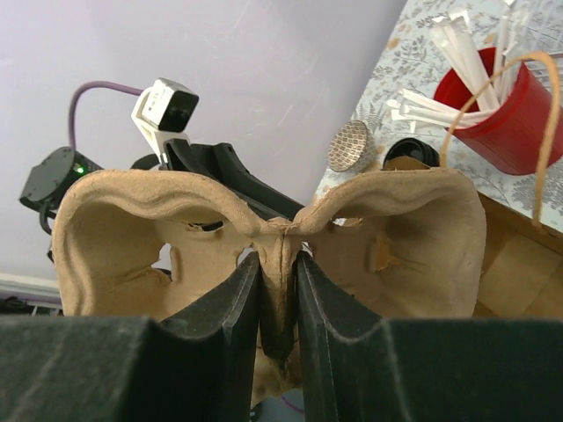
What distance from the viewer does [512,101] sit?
37.2cm

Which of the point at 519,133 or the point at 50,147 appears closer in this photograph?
the point at 519,133

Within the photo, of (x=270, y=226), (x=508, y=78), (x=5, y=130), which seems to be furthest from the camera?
(x=5, y=130)

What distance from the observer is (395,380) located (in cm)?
3.7

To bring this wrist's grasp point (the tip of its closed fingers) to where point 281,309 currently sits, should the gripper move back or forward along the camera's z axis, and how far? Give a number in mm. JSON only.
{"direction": "back", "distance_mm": 23}

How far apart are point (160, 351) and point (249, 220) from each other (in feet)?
0.268

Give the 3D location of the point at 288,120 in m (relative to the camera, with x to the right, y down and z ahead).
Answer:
(0.015, -0.228, 0.831)

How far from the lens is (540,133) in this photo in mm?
413

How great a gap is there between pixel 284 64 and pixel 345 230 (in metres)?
0.699

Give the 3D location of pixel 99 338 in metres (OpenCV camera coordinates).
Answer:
(-0.017, 0.012, 0.033)

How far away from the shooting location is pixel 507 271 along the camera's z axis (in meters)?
0.467

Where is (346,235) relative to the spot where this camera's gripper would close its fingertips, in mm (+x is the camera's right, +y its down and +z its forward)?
(34, -9, 27)

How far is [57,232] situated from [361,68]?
33.59 inches

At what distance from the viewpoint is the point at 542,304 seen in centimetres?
42.3

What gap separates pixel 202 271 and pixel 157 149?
15.6 centimetres

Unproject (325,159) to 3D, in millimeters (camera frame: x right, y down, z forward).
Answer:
(116, -146, 910)

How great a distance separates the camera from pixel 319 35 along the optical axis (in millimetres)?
789

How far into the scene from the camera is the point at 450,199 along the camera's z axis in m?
0.158

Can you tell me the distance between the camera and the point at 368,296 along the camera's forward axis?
0.186 metres

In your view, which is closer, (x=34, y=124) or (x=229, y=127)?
(x=34, y=124)

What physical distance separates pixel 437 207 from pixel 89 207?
160mm

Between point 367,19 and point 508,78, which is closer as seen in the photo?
point 508,78

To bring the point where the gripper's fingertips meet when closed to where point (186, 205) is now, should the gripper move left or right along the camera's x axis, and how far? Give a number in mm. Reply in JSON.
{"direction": "left", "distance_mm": 36}

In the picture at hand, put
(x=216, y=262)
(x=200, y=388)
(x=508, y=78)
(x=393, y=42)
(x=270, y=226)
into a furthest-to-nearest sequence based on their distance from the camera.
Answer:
1. (x=393, y=42)
2. (x=508, y=78)
3. (x=216, y=262)
4. (x=270, y=226)
5. (x=200, y=388)

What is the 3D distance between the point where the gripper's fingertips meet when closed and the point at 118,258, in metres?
0.082

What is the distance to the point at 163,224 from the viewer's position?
0.583 ft

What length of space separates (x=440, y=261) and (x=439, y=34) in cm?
35.6
